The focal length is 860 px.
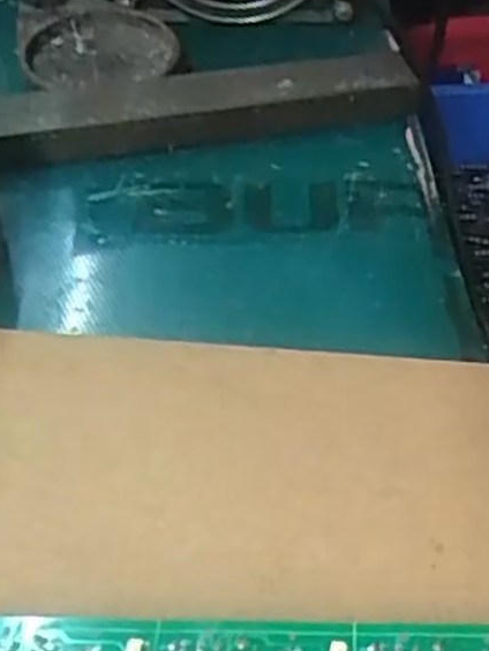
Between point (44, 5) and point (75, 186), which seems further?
point (44, 5)

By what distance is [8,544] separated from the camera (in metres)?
0.23

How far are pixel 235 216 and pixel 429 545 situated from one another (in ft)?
0.52

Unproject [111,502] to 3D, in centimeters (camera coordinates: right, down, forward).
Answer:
(-3.6, 5.0, 24.0)

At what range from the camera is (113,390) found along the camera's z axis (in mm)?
269

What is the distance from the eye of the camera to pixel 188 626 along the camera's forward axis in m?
0.20

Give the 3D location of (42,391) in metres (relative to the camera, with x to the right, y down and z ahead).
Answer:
(-0.060, 0.021, 0.271)

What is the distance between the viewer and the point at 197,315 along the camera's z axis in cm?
29.8

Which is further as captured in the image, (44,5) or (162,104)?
(44,5)

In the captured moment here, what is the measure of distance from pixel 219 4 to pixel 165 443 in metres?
0.25

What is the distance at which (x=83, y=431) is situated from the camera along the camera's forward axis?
25.8 centimetres

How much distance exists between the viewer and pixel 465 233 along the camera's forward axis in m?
0.92

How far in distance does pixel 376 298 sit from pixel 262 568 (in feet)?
0.38

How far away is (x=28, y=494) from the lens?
24.3cm

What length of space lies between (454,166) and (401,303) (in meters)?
0.76

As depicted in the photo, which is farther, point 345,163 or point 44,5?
point 44,5

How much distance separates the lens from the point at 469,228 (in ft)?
3.02

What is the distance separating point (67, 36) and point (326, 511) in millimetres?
272

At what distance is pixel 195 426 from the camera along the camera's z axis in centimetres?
26.0

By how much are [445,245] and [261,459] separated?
122 millimetres

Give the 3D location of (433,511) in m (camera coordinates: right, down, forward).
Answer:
(0.053, 0.052, 0.233)
